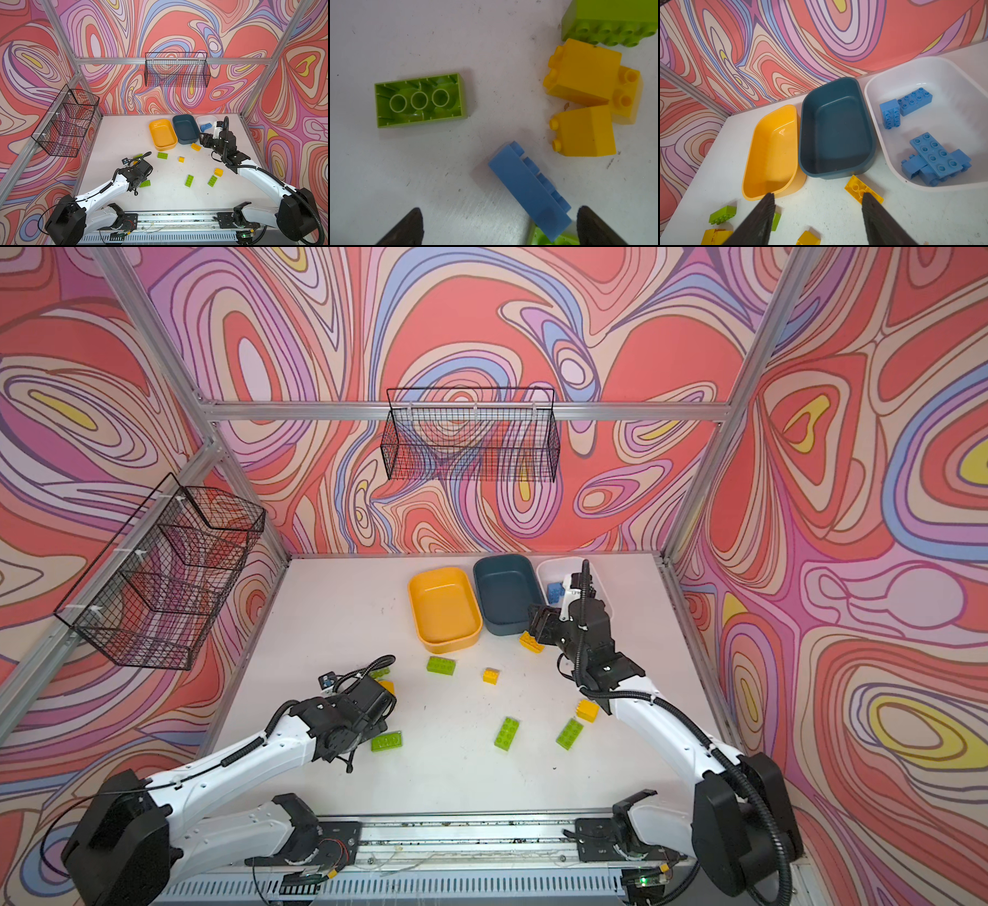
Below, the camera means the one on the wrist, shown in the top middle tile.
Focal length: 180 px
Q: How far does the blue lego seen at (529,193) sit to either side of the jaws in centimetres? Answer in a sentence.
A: That's 2.3 cm right.
